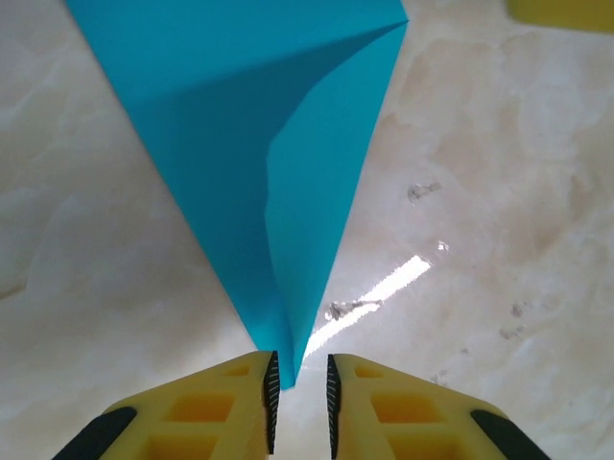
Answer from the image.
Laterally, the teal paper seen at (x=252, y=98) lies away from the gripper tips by 17mm to the left.
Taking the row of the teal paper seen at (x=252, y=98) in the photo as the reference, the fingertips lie below it.
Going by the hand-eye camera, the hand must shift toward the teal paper up.
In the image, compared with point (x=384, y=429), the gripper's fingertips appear higher.
